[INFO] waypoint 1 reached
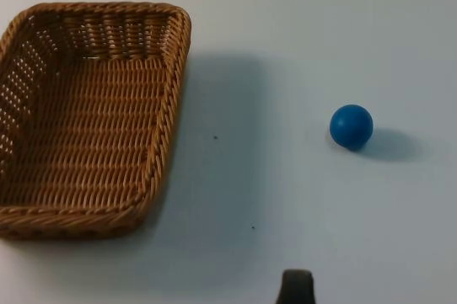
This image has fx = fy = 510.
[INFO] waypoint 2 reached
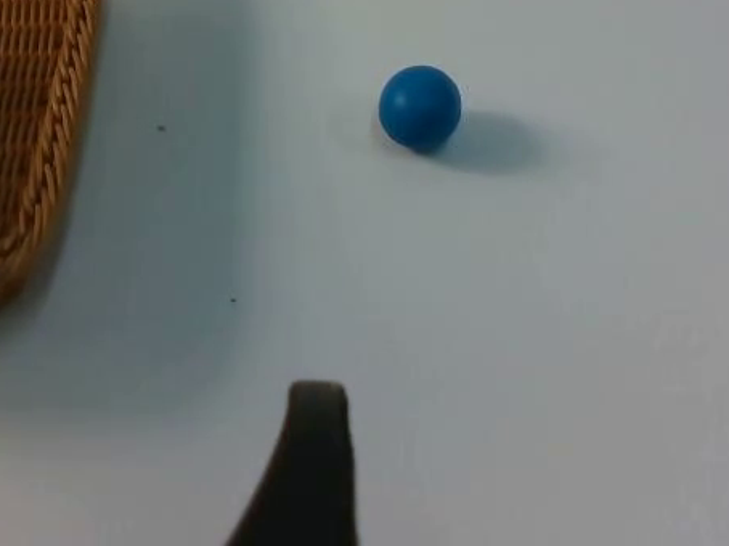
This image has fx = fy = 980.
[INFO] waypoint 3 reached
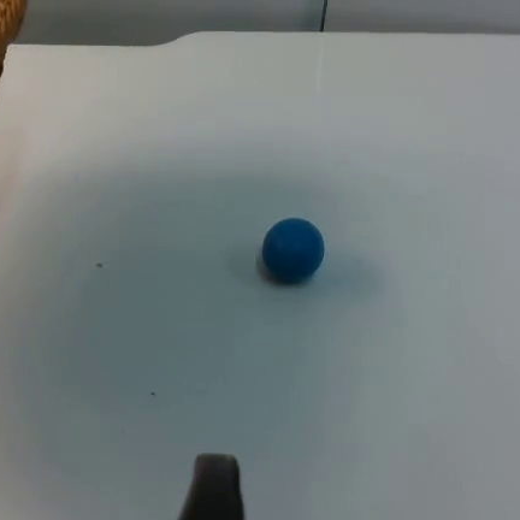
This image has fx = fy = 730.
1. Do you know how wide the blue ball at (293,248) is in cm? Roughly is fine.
4 centimeters
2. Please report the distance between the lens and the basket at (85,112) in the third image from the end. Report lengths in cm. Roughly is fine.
55 centimeters
